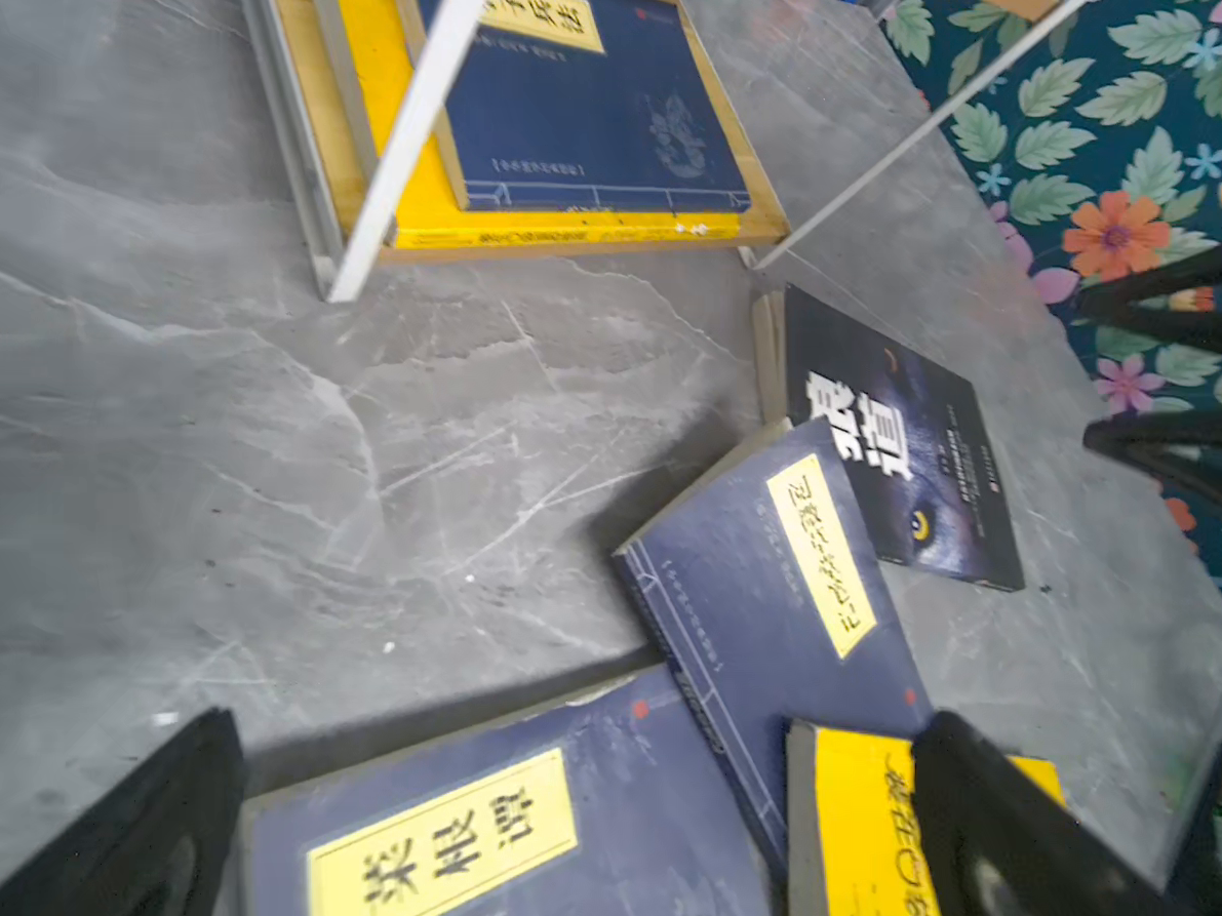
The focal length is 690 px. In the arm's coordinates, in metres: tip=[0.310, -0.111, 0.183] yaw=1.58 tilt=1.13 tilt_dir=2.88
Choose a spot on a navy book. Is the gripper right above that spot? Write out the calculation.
Navy book: at (755, 572)
Going straight down, the gripper lands at: (339, 803)
Error right in the image: about 0.172 m
Error up in the image: about 0.089 m
Image right, in the arm's axes = (cos(yaw), sin(yaw)) = (cos(1.58), sin(1.58)) = (-0.009, 1.000)
Image up, in the arm's axes = (-sin(yaw), cos(yaw)) = (-1.000, -0.009)
Move = error right * image right + error up * image up = 0.172 * (-0.009, 1.000) + 0.089 * (-1.000, -0.009) = (-0.091, 0.171) m
Goal = tip + move = (0.310, -0.111) + (-0.091, 0.171) = (0.219, 0.060) m
Length of the move = sqrt((-0.091)^2 + 0.171^2) = 0.194 m
Lined up (within 0.02 m)? 0.194 >= 0.02, so no
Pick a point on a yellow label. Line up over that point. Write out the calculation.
Yellow label: at (399, 872)
Going straight down, the gripper lands at: (339, 803)
Error right in the image: about 0.022 m
Error up in the image: about -0.016 m
Image right, in the arm's axes = (cos(yaw), sin(yaw)) = (cos(1.58), sin(1.58)) = (-0.009, 1.000)
Image up, in the arm's axes = (-sin(yaw), cos(yaw)) = (-1.000, -0.009)
Move = error right * image right + error up * image up = 0.022 * (-0.009, 1.000) + (-0.016) * (-1.000, -0.009) = (0.016, 0.022) m
Goal = tip + move = (0.310, -0.111) + (0.016, 0.022) = (0.326, -0.089) m
Length of the move = sqrt(0.016^2 + 0.022^2) = 0.027 m
Lined up before moving (within 0.02 m)? 0.027 >= 0.02, so no
